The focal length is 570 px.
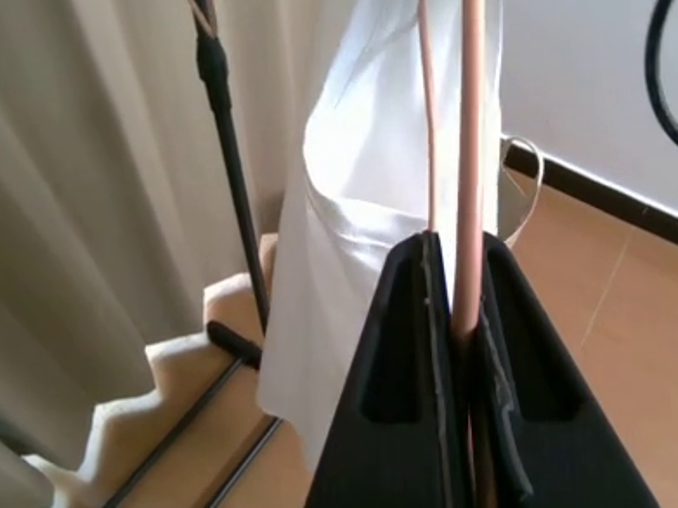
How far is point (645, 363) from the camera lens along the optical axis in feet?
4.382

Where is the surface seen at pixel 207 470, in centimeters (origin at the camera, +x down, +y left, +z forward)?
(44.7, 26.7, 117.7)

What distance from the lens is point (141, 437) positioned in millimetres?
1222

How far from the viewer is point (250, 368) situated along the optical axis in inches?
51.74

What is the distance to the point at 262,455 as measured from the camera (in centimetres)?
119.5

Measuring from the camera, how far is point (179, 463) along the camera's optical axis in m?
1.191

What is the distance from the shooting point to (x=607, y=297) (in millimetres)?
1475

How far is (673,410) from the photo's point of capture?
1.252m

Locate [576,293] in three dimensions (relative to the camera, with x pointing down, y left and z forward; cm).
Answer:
(11.0, -65.8, 148.9)

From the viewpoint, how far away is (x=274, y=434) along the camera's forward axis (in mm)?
1219

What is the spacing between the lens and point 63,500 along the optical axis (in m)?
1.143
